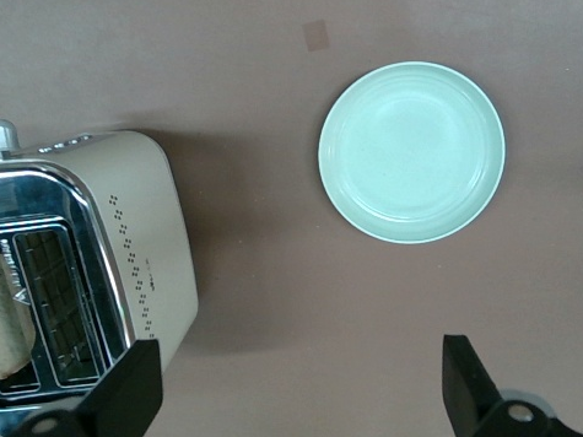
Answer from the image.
Prompt: To approach the toaster from its side facing away from the gripper, should you come in from the left or right, in the camera's view?
Response: Left

Prompt: To look directly at the toaster, should a person sharing the camera's viewpoint turn left or right?
Response: Left

